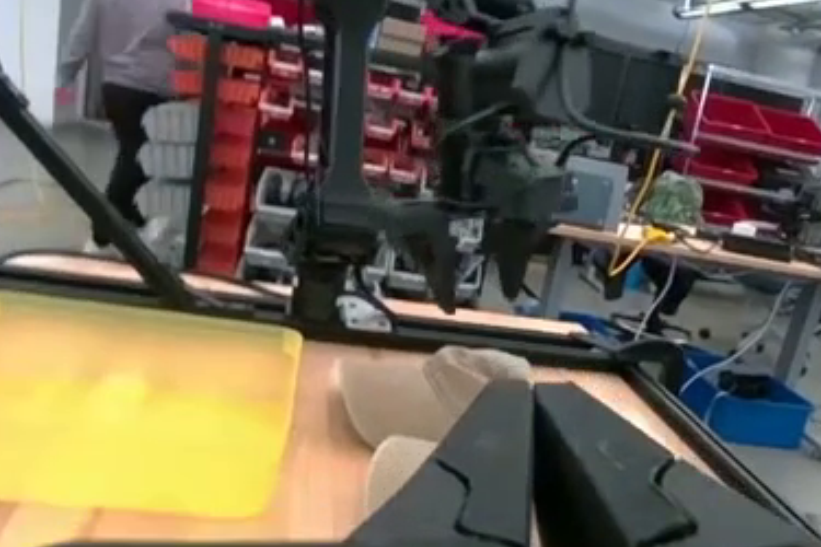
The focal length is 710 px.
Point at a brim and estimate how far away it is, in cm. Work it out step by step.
Position in the image: (384, 388)
Opposite edges: (344, 404), (438, 404)
Size in the image = 438 - 344 = 94 px
True size: about 7.7 cm
Distance from the camera = focal length * true size / size in the image = 710 * 7.7 / 94 = 58.2 cm
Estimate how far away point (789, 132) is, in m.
3.576
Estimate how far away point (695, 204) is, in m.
2.617
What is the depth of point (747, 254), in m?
2.335
